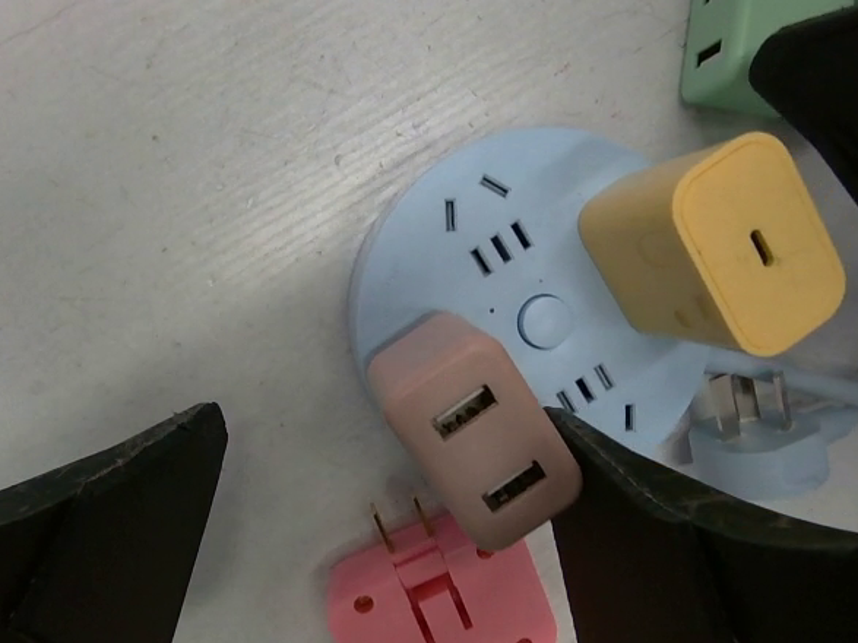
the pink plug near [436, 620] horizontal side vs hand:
Right
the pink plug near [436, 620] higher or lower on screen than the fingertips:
Lower
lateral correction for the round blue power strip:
2.6 cm to the right
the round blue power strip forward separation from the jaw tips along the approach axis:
3.3 cm
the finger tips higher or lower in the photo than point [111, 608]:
Higher
